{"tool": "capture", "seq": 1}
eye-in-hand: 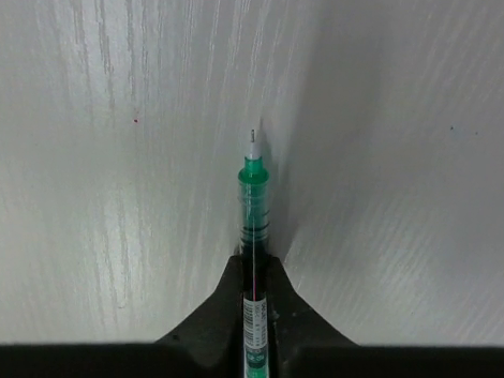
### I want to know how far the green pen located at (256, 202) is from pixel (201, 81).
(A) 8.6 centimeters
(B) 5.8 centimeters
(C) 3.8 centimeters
C

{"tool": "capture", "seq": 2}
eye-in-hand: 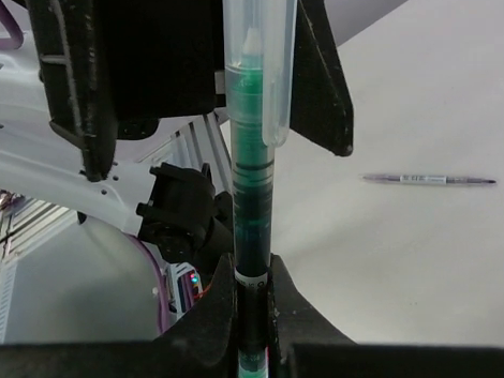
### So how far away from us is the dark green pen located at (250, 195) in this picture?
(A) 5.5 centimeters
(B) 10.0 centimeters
B

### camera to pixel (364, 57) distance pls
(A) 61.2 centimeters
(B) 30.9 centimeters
A

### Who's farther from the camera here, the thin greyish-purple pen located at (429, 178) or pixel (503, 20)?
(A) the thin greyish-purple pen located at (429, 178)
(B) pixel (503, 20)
B

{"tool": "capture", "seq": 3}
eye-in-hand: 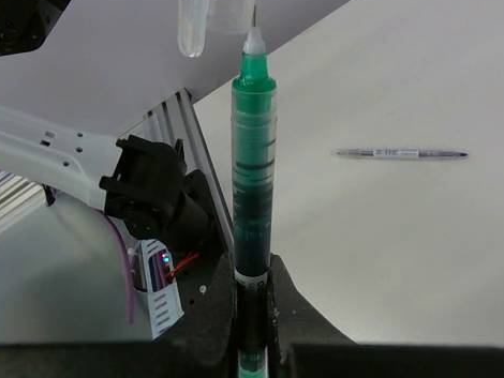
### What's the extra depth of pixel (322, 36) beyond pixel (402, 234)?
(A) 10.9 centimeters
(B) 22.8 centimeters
B

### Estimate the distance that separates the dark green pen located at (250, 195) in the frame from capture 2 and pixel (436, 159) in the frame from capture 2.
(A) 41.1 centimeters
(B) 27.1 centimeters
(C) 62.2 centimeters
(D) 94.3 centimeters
A

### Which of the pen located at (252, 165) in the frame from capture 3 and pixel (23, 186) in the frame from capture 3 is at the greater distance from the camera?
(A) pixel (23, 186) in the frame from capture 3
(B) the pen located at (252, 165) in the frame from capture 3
A

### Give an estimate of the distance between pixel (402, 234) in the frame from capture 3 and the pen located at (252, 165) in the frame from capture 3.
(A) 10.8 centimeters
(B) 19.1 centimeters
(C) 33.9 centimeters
C

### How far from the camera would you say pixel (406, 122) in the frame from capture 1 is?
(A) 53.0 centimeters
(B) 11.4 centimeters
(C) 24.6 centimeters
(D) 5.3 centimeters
B

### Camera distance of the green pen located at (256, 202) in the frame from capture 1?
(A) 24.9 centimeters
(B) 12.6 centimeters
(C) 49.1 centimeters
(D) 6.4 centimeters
B

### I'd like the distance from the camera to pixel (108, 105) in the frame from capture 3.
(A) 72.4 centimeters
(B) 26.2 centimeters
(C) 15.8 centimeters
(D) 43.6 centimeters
A

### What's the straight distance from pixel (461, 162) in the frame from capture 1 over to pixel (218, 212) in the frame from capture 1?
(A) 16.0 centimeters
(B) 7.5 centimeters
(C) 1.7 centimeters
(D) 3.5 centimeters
B

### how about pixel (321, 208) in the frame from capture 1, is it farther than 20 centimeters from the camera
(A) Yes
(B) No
B

